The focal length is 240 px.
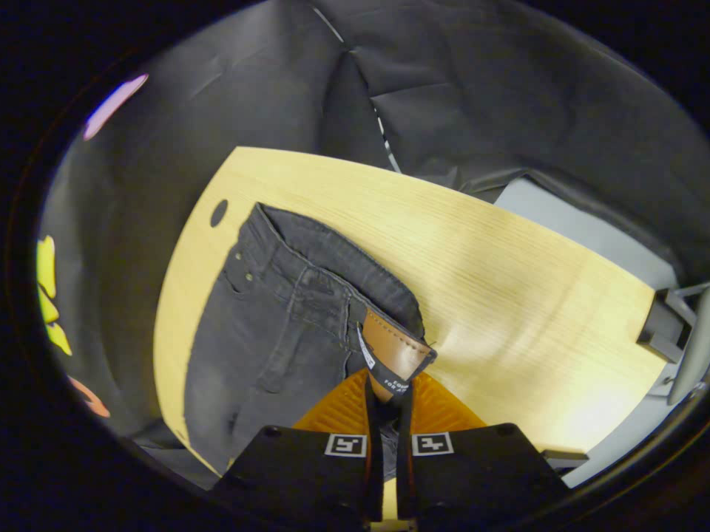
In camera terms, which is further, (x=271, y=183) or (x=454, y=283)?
(x=271, y=183)

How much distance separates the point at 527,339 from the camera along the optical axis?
0.13 meters

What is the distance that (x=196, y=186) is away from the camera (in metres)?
0.40

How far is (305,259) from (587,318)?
240 mm

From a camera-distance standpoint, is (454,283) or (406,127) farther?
(406,127)

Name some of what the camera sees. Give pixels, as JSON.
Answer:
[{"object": "white tag", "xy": [366, 355]}]

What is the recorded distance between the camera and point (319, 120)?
497 mm

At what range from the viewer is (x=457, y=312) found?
0.510ft

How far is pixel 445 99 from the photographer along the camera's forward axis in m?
0.54

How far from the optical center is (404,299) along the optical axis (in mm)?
162

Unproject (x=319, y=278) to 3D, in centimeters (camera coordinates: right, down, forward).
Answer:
(-2.9, 1.2, 19.5)

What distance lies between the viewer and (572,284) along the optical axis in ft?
0.39

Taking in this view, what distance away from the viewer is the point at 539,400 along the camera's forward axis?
10.7 centimetres

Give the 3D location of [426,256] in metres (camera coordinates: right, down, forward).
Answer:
(0.055, -0.009, 0.176)

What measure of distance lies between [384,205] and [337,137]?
0.54m

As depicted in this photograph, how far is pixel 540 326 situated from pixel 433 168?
0.91m

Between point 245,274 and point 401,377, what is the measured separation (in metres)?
0.20

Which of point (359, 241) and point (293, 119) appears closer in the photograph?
point (359, 241)
